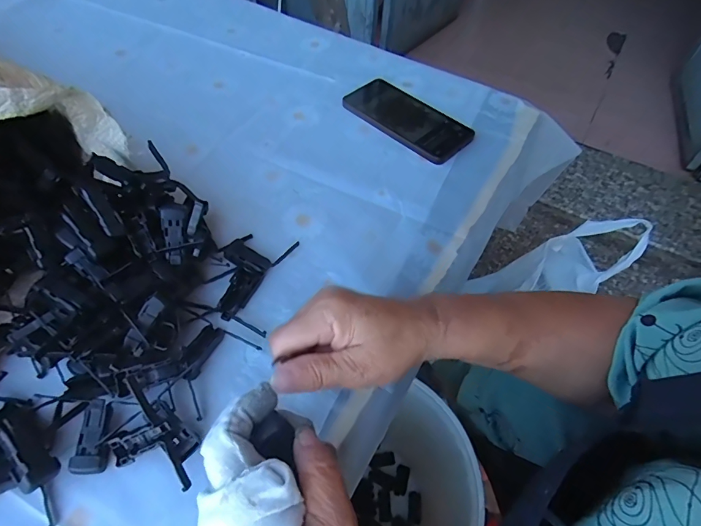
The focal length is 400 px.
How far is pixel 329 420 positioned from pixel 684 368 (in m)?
0.232

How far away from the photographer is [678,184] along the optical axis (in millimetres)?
1131

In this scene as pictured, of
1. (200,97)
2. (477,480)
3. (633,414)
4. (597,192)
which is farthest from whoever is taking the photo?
(597,192)

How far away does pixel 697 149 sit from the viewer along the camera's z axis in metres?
1.130

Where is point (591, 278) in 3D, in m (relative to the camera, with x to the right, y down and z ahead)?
(0.441, 0.029, 0.735)

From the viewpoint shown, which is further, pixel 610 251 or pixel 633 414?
pixel 610 251

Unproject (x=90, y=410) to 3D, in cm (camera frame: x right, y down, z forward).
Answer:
(-18.2, 10.3, 28.0)

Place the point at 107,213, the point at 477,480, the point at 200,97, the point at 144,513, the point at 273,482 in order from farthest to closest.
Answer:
the point at 200,97 → the point at 477,480 → the point at 107,213 → the point at 144,513 → the point at 273,482

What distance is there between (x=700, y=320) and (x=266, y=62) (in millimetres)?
582

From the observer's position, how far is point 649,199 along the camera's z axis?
42.93 inches

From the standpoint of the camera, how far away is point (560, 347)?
0.290m

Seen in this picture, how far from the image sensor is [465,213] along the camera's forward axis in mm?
428

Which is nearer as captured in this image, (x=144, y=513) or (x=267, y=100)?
(x=144, y=513)

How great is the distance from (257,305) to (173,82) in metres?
0.373

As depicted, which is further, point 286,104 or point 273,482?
point 286,104

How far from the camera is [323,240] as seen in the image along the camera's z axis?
39.7 centimetres

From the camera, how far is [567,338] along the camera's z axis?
28.8cm

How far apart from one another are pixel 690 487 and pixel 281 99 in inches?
21.35

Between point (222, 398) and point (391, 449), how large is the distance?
51.8 centimetres

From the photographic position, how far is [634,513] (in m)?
0.207

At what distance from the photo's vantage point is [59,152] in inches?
14.55

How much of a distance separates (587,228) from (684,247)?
497mm

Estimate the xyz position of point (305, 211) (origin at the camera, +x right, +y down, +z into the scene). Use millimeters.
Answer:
(-47, -54, 421)
